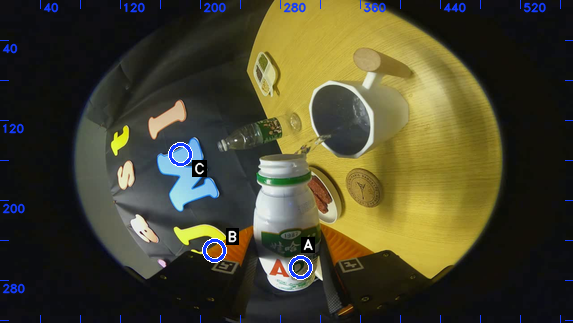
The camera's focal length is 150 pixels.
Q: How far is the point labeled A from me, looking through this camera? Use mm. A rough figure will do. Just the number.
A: 101
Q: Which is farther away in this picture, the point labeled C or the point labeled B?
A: point labeled C
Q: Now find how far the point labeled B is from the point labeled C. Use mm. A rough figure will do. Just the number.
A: 743
